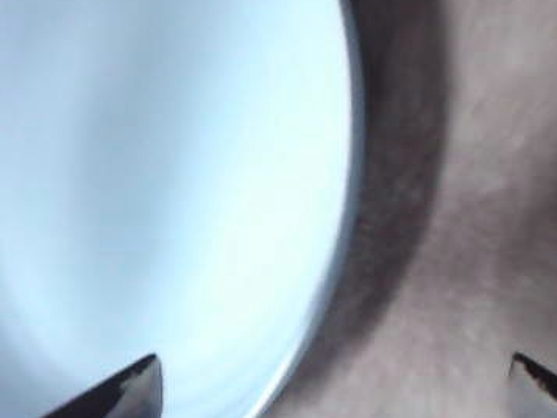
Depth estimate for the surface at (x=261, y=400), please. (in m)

~0.157m

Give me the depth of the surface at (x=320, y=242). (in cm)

~18.0cm

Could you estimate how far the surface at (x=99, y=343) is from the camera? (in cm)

~23.3cm

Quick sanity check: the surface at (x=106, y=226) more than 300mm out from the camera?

nope

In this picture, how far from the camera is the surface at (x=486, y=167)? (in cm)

~16.0cm

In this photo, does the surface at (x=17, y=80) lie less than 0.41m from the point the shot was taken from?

yep

